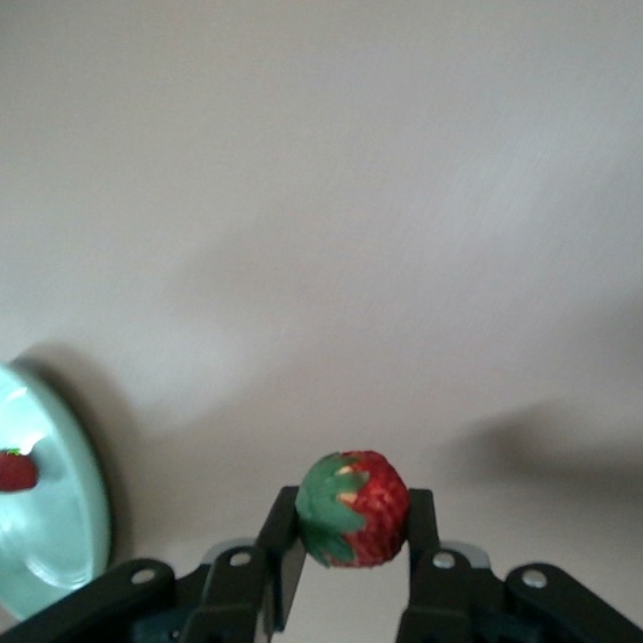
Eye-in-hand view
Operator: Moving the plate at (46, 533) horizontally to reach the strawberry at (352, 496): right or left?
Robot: right
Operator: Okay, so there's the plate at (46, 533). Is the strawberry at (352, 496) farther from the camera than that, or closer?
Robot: closer
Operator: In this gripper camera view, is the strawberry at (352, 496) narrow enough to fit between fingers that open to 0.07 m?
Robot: yes
